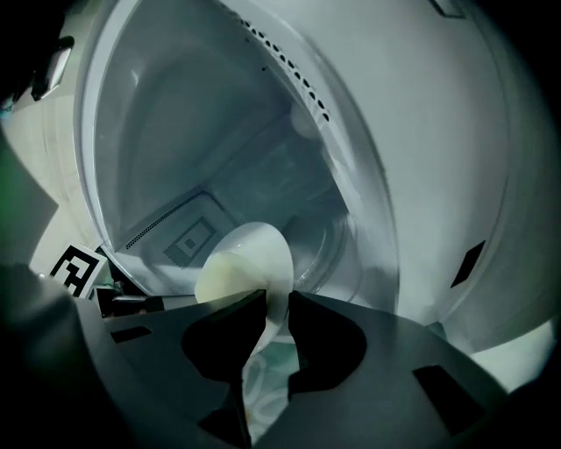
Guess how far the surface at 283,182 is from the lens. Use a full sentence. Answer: Looking through the camera, the surface at 283,182 is about 0.282 metres away.
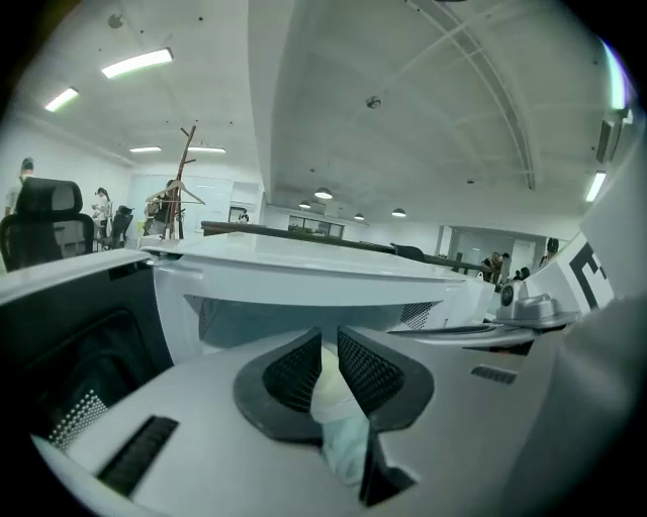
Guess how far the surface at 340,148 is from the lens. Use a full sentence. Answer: Looking through the camera, the surface at 340,148 is about 3.026 metres away.
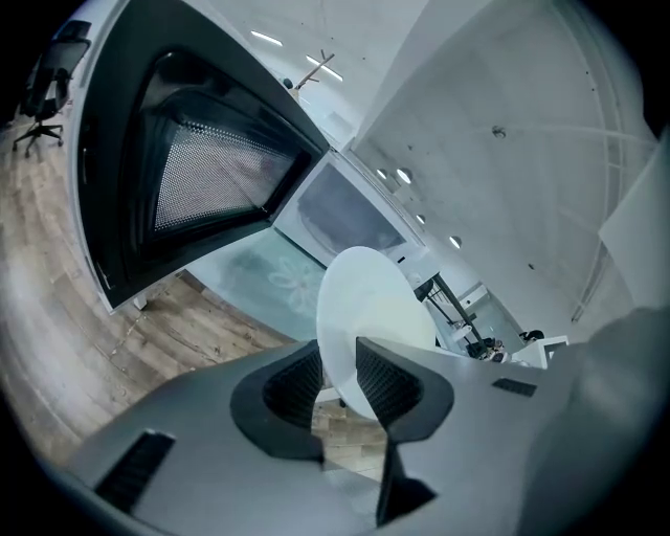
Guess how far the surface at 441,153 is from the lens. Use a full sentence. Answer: Looking through the camera, the surface at 441,153 is about 2.715 metres away.
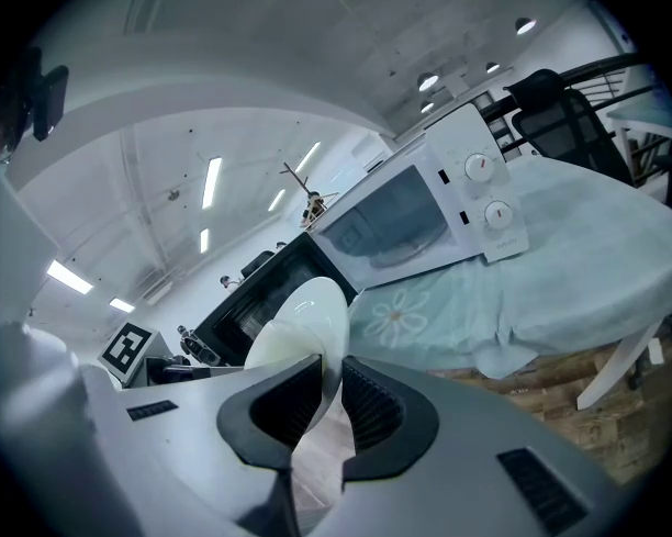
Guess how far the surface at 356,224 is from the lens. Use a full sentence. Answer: Looking through the camera, the surface at 356,224 is about 0.358 metres away.
